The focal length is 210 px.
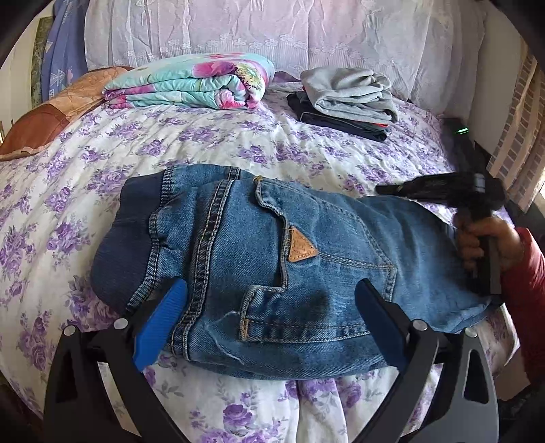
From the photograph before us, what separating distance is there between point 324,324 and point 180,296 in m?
0.076

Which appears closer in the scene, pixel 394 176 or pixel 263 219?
pixel 263 219

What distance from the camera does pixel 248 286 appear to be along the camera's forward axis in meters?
0.105

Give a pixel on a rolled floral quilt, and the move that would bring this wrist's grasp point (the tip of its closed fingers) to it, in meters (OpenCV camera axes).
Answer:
[191,81], offset (-0.184, -0.363, 0.247)

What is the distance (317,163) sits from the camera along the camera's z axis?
0.314 meters

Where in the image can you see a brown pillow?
[51,112]

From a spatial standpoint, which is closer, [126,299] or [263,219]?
[126,299]

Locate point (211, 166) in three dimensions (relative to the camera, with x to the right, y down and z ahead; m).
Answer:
(-0.049, -0.048, 0.164)

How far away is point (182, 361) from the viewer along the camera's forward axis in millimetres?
95

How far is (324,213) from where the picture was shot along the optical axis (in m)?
0.157

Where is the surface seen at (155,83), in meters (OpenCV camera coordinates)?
(-0.285, -0.346, 0.371)

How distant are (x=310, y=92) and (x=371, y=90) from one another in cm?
16.4

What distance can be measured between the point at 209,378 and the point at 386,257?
6.27 inches

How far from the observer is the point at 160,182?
137 millimetres

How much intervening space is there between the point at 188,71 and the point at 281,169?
0.350 meters

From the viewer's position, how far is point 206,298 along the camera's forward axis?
98 mm

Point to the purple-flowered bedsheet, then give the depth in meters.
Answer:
(238,143), 0.280 meters

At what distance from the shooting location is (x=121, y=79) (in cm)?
35.4

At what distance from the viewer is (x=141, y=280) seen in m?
0.090

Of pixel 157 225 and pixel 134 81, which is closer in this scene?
pixel 157 225

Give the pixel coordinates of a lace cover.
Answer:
(272, 27)

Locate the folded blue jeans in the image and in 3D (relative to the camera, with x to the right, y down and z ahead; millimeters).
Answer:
(258, 258), at (-7, 20, 115)
